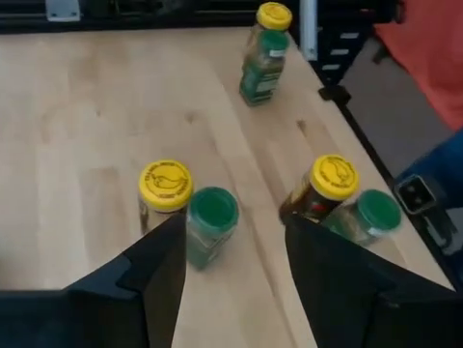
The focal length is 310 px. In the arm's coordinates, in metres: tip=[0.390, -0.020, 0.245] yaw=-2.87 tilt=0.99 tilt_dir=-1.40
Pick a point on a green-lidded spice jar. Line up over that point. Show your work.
Green-lidded spice jar: pixel (262, 69)
Going straight down, the gripper lands at: (183, 342)
Error right in the picture ≈ 0.089 m
Error up in the picture ≈ 0.332 m
Picture right, in the arm's axes = (cos(yaw), sin(yaw)) = (cos(-2.87), sin(-2.87)) = (-0.963, -0.268)
Picture up, in the arm's axes = (-sin(yaw), cos(yaw)) = (0.268, -0.963)
Move = error right · picture right + error up · picture up = 0.089 · (-0.963, -0.268) + 0.332 · (0.268, -0.963) = (0.003, -0.344) m
Goal = tip + move = (0.390, -0.020) + (0.003, -0.344) = (0.393, -0.364) m
Distance to move = √(0.003² + (-0.344)²) = 0.344 m
Lined up to begin with (within 0.02 m)? 0.344 ≥ 0.02, so no
